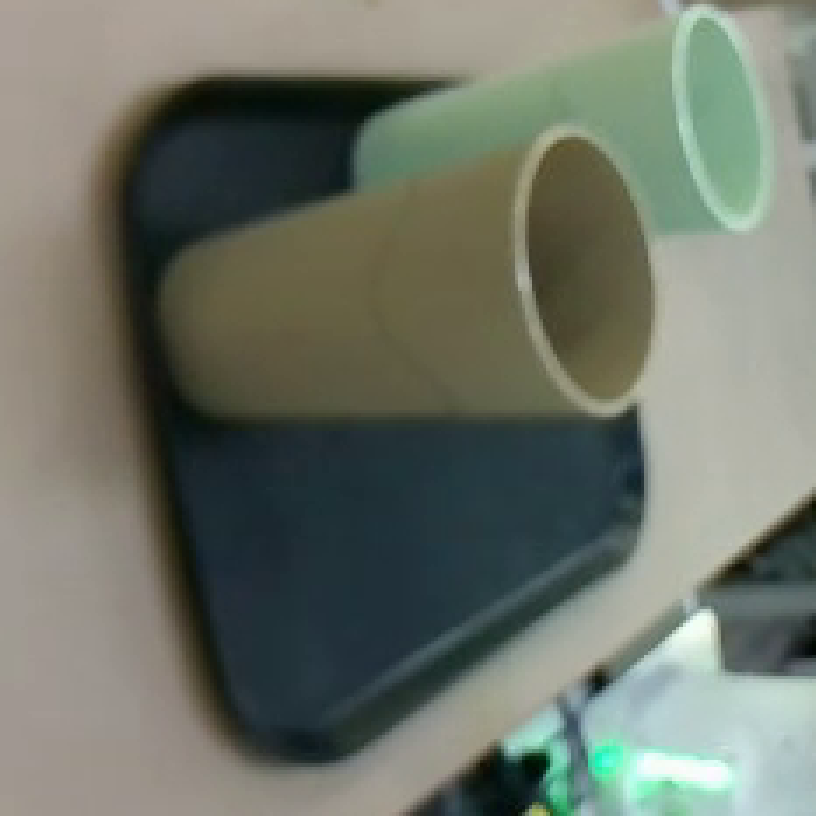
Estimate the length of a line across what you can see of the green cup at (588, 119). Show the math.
Real size ≈ 16.6 cm
Endpoints: (372, 119), (768, 119)
Size in the image = 768 - 372 = 396 px
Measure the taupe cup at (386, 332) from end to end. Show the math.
Real size ≈ 16.7 cm
Endpoints: (186, 395), (650, 250)
Size in the image = √((650 - 186)² + (395 - 250)²) = 486 px
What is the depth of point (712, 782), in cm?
93.3
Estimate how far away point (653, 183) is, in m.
0.466
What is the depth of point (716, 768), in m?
0.933
